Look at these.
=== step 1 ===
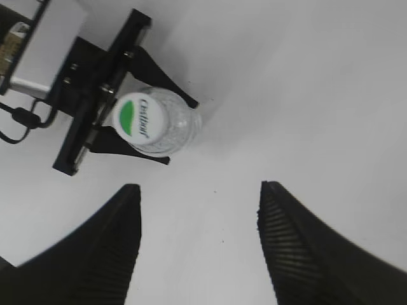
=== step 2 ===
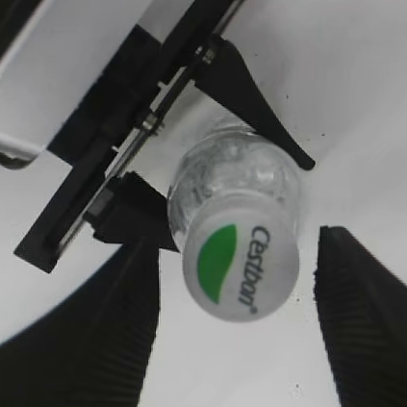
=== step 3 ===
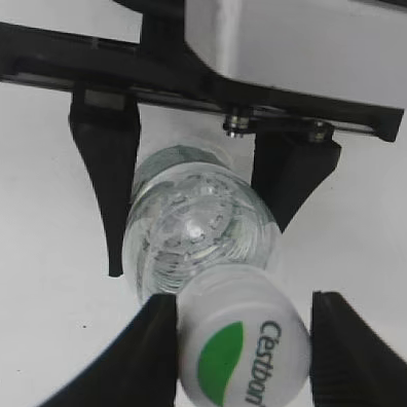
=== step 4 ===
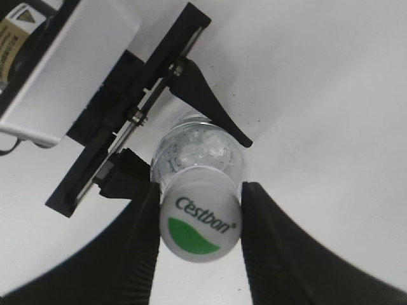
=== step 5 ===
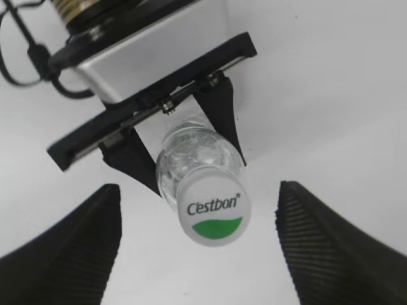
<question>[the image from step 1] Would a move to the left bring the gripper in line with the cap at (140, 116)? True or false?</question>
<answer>True</answer>
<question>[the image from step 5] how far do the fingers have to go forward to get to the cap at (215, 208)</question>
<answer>Approx. 0.009 metres.</answer>
